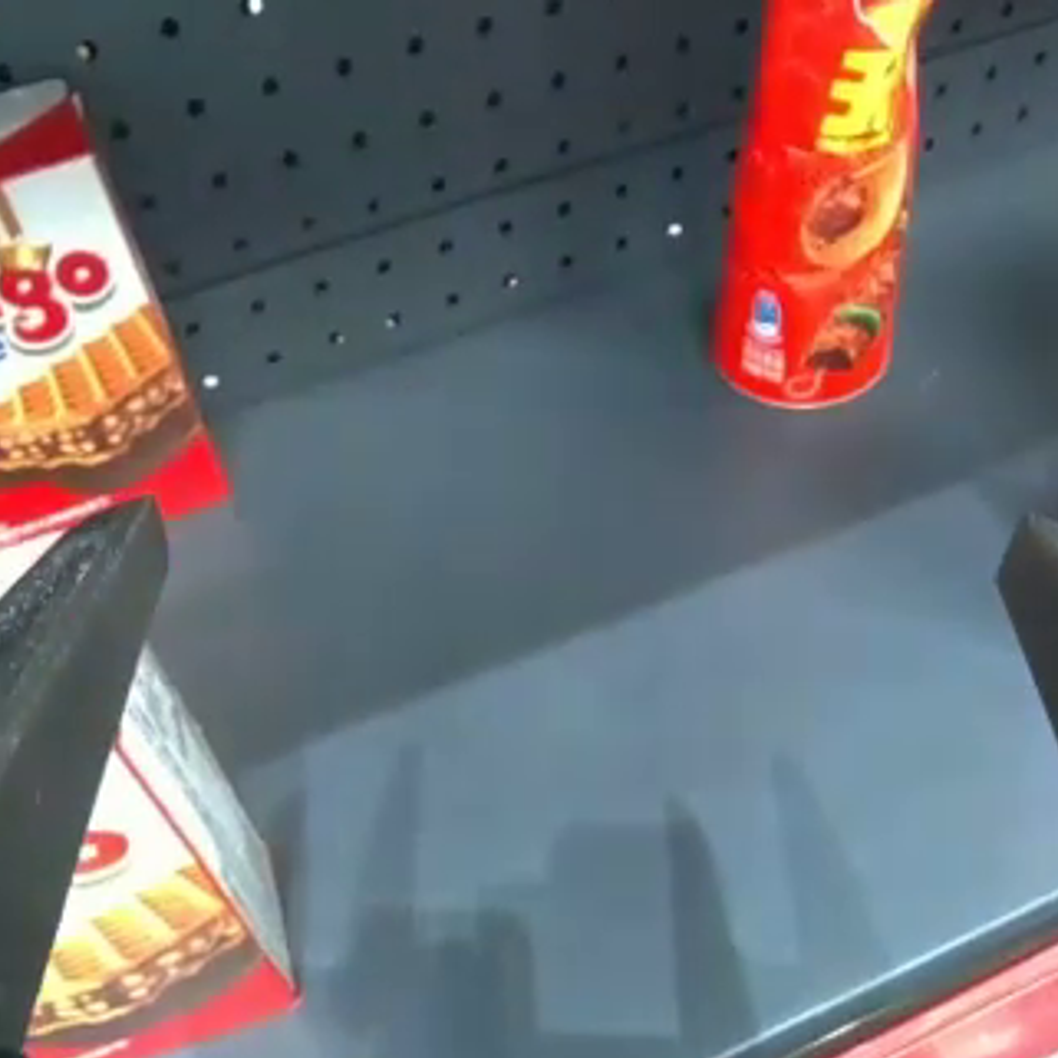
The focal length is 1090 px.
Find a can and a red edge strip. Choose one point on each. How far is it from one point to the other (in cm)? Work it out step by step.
Can: at (822, 182), depth: about 32.4 cm
Red edge strip: at (1043, 1039), depth: about 28.7 cm
Offset across the image: about 24.6 cm
Depth offset = 32.4 - 28.7 = 3.7 cm
Distance = sqrt(offset across the image^2 + depth offset^2) = sqrt(24.6^2 + 3.7^2) = 24.9 cm
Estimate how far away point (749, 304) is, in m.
0.372
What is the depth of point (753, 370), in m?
0.392
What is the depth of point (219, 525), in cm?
38.6
